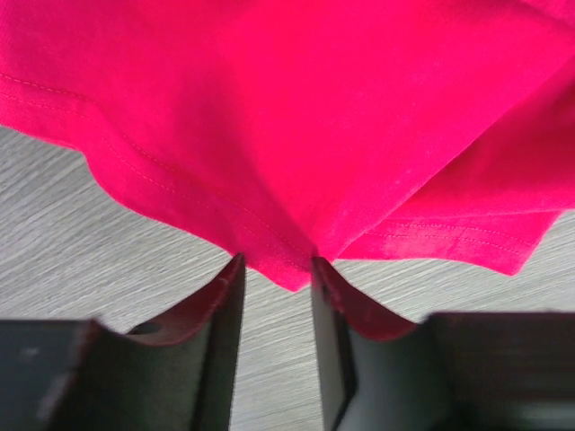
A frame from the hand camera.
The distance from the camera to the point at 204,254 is 185 millimeters.
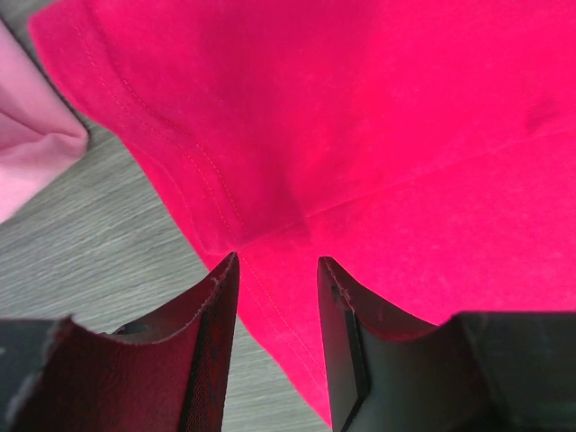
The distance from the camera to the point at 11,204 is 155 millimeters.
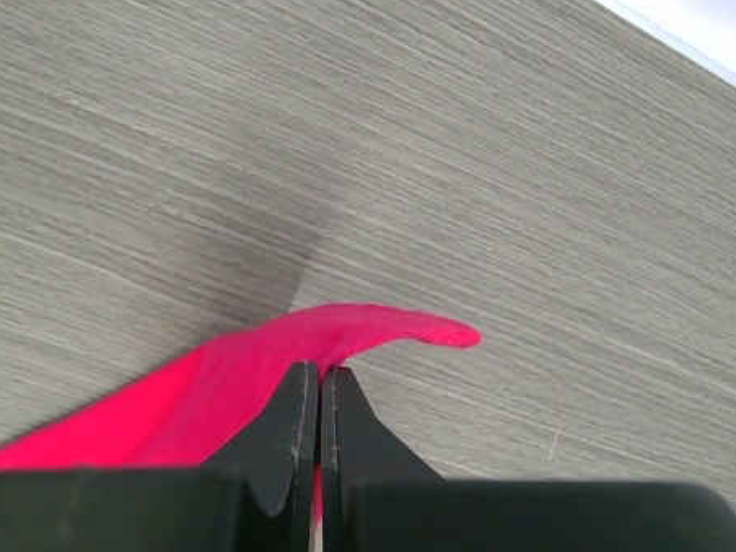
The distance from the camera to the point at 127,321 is 238 millimeters.
